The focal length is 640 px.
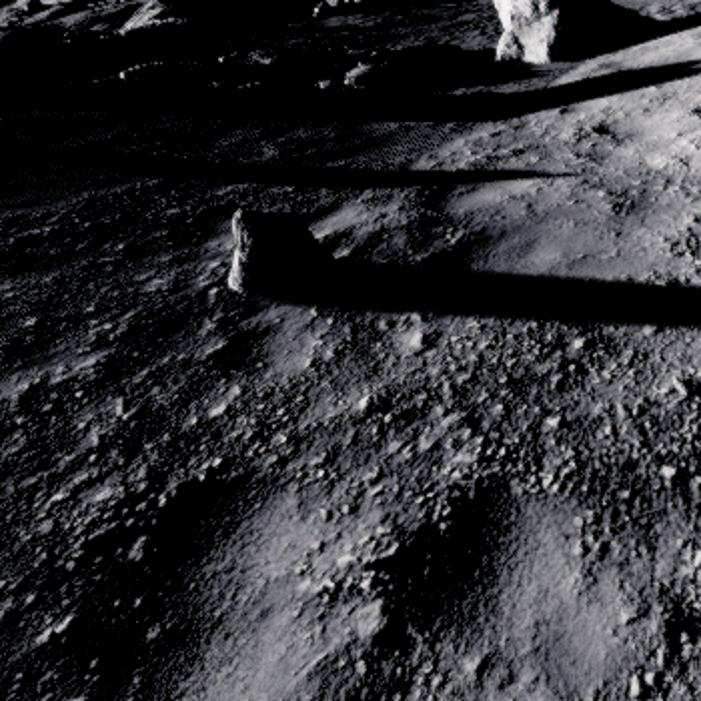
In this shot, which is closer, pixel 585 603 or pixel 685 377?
pixel 585 603

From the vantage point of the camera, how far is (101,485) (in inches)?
116

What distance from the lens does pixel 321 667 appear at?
1.98m

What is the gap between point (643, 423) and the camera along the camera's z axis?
2520 millimetres

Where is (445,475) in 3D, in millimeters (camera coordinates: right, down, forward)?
(387, 485, 2536)

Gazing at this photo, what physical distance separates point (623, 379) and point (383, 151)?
219 inches

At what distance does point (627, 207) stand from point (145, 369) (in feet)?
11.4

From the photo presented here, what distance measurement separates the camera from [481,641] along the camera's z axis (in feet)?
6.27

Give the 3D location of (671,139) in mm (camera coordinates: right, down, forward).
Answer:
(3002, -1978, 5530)

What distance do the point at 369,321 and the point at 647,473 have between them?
1887mm

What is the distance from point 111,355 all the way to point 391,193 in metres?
3.10

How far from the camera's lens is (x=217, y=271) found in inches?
195

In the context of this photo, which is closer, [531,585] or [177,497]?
[531,585]

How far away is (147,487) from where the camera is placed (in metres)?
2.89

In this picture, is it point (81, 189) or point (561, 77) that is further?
point (561, 77)

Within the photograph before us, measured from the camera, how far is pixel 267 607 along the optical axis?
2209 mm

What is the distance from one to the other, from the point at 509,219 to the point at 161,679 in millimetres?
3762

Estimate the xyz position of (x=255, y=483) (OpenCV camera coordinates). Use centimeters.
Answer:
(-37, 54, 276)

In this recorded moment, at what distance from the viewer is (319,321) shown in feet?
12.8

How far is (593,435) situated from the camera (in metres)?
2.53

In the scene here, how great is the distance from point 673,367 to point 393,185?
4.03m

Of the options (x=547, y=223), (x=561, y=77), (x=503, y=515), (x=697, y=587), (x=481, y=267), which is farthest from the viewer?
(x=561, y=77)

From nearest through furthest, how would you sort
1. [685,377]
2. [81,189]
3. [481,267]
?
[685,377], [481,267], [81,189]
